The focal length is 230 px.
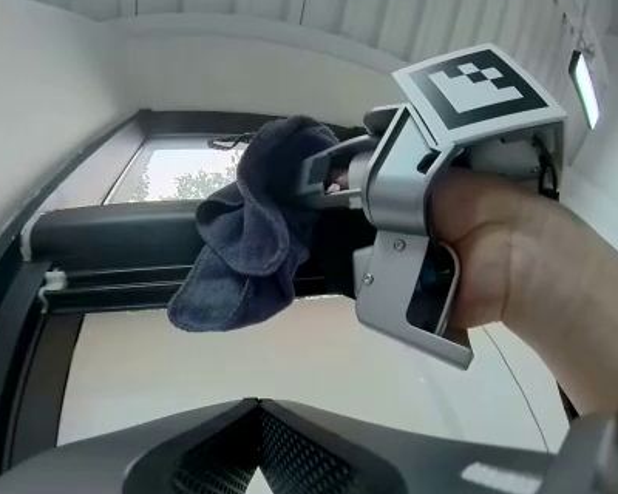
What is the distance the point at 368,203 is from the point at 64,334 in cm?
26.9

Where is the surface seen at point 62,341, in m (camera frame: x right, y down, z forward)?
(-0.223, 0.079, 0.126)

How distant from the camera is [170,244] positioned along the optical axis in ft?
0.587

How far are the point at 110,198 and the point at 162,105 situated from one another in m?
0.619

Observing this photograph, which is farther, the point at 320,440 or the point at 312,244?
the point at 312,244

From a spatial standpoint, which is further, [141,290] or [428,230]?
[141,290]

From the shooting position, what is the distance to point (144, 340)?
0.600 ft

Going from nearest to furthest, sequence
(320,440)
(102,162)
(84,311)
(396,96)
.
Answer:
(320,440) → (84,311) → (102,162) → (396,96)

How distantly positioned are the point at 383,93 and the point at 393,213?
1.270 metres

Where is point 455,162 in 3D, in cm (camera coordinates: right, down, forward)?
(6.5, -3.8, 10.0)

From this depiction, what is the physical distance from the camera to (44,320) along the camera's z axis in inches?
4.15

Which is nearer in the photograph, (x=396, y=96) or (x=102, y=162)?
(x=102, y=162)

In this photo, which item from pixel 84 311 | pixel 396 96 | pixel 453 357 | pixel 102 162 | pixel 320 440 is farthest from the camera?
pixel 396 96

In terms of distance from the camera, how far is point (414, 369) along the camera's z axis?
260 millimetres

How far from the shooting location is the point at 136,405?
134 mm

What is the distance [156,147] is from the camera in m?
0.748

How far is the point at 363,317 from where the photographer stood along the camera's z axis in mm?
113

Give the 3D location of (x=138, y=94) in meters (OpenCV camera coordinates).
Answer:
(-0.595, -0.616, 0.679)

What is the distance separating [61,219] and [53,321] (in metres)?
0.095

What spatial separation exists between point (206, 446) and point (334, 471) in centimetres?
4.3

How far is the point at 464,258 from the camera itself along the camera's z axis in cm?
10.4

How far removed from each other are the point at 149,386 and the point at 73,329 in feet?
0.347

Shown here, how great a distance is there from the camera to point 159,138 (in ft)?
2.498
